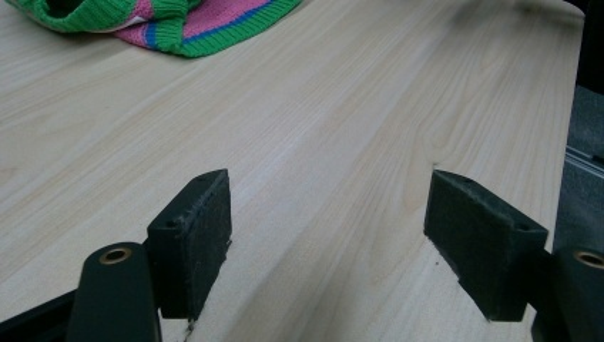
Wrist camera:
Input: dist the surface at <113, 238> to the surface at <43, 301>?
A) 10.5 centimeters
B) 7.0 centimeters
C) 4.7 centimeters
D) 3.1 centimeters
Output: D
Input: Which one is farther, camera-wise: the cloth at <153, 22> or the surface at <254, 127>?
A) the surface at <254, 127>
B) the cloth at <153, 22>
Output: B
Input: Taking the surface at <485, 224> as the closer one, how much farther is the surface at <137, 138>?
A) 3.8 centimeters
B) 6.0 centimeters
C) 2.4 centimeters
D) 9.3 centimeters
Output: D
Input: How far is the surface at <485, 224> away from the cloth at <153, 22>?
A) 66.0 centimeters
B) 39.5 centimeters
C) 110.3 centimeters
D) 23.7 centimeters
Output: D
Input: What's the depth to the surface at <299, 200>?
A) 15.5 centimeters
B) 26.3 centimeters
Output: A
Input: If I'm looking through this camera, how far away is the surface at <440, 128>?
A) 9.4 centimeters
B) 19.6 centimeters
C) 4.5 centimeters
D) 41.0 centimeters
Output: B
